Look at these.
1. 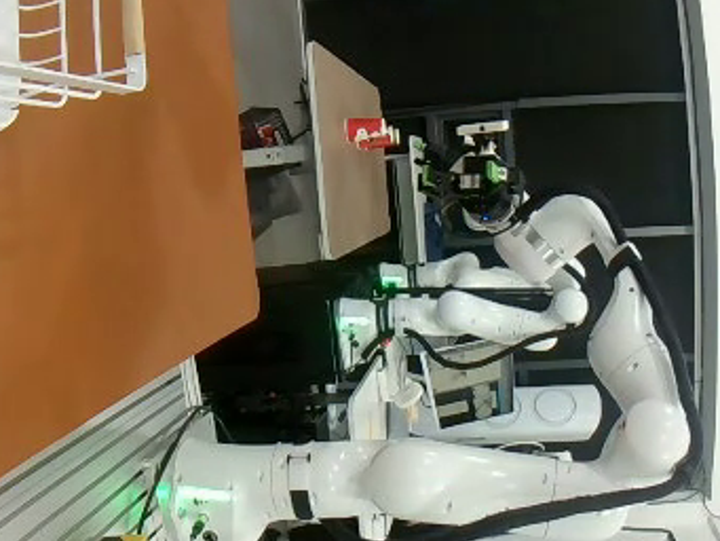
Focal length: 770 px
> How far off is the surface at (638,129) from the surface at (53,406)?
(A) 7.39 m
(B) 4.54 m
B
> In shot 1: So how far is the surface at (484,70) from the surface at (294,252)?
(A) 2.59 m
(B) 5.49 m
A
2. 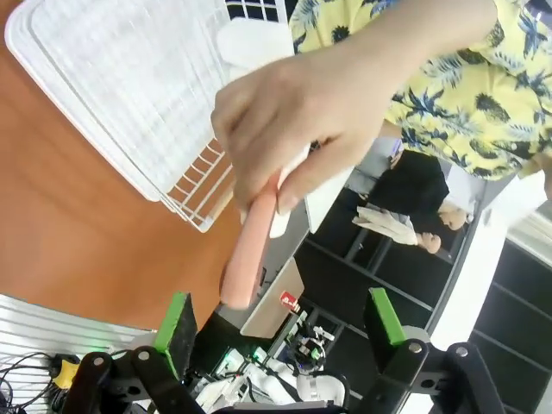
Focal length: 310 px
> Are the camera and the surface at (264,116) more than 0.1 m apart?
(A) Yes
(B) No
A
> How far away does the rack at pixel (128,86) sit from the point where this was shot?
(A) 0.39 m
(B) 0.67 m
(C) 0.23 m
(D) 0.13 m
A
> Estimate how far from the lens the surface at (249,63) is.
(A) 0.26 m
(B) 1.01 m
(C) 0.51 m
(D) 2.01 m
C
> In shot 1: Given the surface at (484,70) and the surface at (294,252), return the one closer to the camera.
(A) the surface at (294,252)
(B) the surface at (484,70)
A
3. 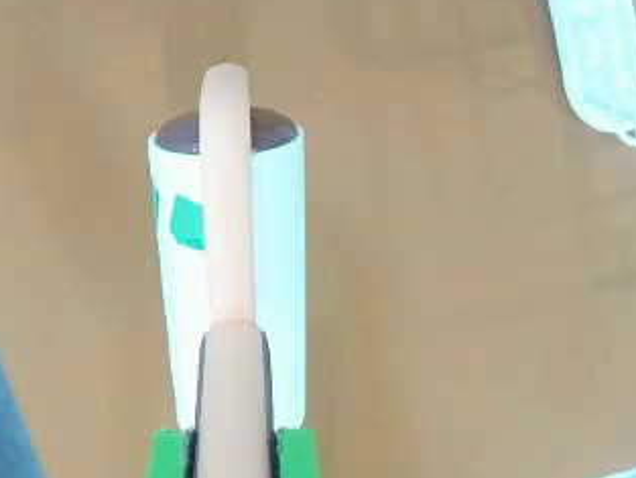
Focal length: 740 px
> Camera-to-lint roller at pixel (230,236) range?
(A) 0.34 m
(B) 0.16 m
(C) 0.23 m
B
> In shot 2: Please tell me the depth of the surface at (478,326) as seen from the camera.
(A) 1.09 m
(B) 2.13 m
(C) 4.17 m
C
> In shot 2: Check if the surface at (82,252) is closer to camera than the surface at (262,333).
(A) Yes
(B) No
A
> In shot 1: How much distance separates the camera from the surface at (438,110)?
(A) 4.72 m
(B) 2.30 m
A
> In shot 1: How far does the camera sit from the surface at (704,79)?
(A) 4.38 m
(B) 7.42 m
A
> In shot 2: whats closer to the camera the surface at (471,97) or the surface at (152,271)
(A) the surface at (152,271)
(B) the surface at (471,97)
B
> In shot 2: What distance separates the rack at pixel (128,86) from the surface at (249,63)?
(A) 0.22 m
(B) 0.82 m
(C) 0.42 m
A
